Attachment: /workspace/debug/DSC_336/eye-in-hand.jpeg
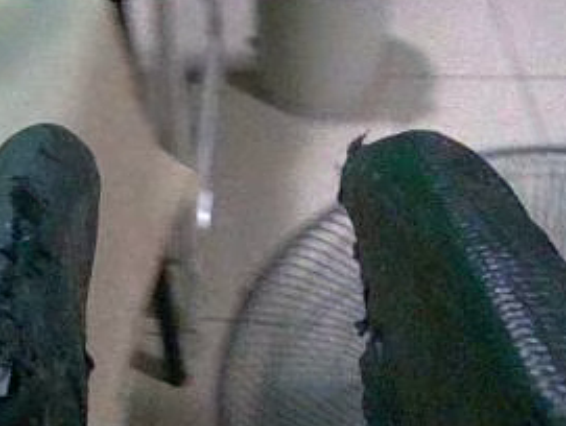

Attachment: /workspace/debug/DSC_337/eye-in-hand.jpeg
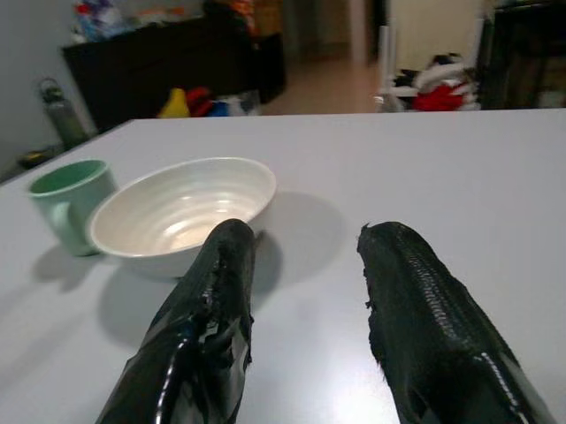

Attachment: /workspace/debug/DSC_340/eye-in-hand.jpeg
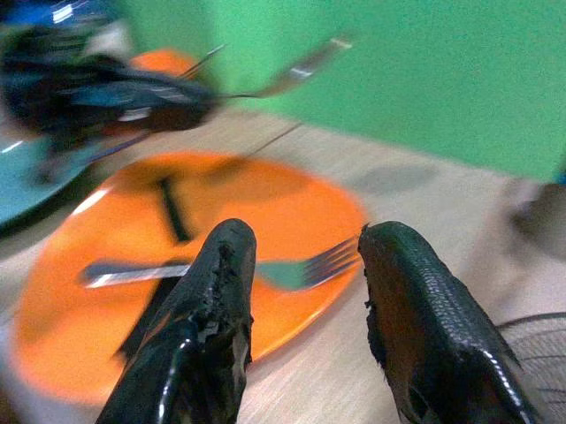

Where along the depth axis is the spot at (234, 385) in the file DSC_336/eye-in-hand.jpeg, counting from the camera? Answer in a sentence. Looking through the camera, the spot at (234, 385) in the file DSC_336/eye-in-hand.jpeg is about 23.6 inches away.
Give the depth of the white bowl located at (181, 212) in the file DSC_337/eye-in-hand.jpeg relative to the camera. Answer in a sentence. In camera coordinates, the white bowl located at (181, 212) in the file DSC_337/eye-in-hand.jpeg has a depth of 13.7 inches.
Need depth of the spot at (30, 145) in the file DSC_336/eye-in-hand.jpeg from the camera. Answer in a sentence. The spot at (30, 145) in the file DSC_336/eye-in-hand.jpeg is at a depth of 3.6 inches.
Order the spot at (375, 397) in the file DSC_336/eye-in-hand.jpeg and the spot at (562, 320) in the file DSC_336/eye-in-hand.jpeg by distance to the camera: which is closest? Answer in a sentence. For the spot at (375, 397) in the file DSC_336/eye-in-hand.jpeg versus the spot at (562, 320) in the file DSC_336/eye-in-hand.jpeg, closer to the camera is the spot at (562, 320) in the file DSC_336/eye-in-hand.jpeg.
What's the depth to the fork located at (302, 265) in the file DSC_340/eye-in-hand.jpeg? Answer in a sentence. The range from the camera to the fork located at (302, 265) in the file DSC_340/eye-in-hand.jpeg is 9.4 inches.
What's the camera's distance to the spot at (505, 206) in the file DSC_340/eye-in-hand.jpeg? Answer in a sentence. The camera depth at the spot at (505, 206) in the file DSC_340/eye-in-hand.jpeg is 11.3 inches.
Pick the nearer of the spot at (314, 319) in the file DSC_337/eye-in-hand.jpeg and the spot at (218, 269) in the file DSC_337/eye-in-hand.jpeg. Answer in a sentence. Looking at the spot at (314, 319) in the file DSC_337/eye-in-hand.jpeg and the spot at (218, 269) in the file DSC_337/eye-in-hand.jpeg, what sits nearer the lens is the spot at (218, 269) in the file DSC_337/eye-in-hand.jpeg.
